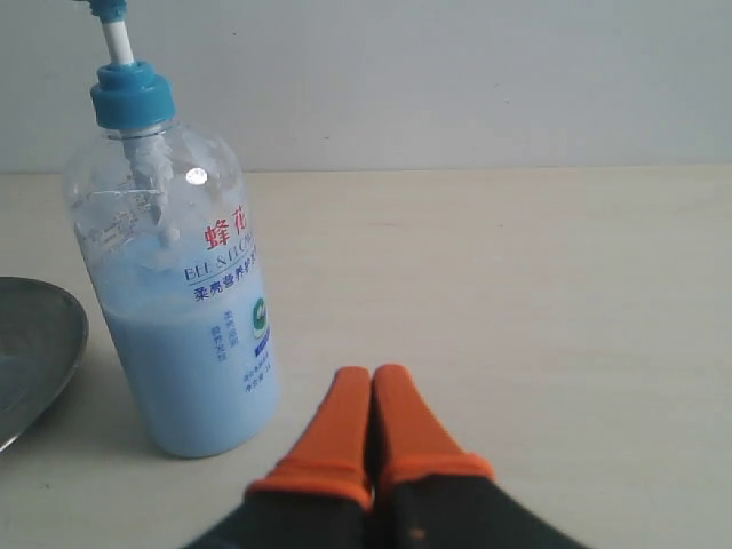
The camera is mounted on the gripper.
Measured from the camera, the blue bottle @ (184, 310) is 0.283 metres away.
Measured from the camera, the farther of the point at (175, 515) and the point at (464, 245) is the point at (464, 245).
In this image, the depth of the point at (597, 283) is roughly 0.470 metres.
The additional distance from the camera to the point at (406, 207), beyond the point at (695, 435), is 0.268 metres.
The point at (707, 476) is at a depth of 0.312 metres.
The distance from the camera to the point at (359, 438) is 0.088 metres.
